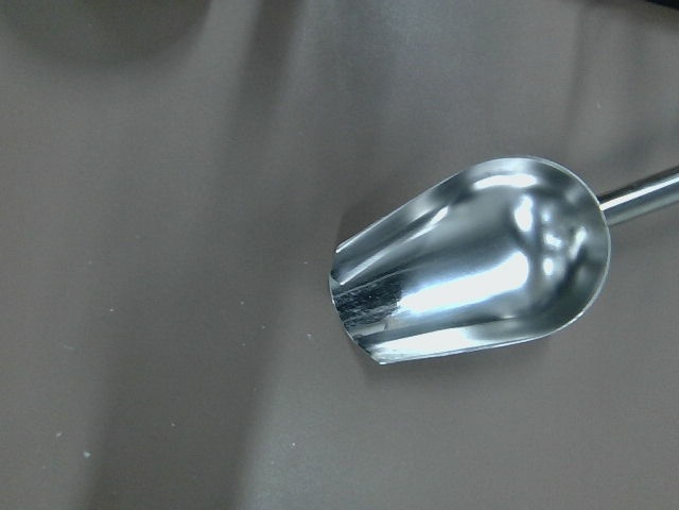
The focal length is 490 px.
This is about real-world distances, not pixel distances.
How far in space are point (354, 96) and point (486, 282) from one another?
0.133 metres

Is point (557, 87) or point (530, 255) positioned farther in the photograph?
point (557, 87)

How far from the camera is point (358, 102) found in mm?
293

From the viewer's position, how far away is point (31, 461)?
0.914ft

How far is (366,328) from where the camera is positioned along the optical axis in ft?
0.916

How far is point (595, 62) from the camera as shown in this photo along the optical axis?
301mm

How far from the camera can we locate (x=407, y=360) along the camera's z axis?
0.918 feet

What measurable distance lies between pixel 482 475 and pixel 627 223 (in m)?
0.175

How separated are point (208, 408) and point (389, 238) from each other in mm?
143

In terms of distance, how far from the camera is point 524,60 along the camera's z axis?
0.979 feet

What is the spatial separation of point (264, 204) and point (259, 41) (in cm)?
9.7

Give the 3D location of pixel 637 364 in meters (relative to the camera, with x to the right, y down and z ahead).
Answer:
(0.180, 0.068, 0.297)

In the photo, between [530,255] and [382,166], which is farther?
[382,166]

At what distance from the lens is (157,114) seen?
0.288 meters

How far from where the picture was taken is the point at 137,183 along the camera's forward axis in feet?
0.938

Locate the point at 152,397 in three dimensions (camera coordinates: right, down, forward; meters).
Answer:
(-0.109, 0.083, 0.283)

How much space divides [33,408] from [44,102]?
0.177 m

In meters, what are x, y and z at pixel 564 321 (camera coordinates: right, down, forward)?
(0.118, 0.036, 0.258)

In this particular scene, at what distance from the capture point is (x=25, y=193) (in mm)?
283

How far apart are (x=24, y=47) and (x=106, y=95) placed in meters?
0.055
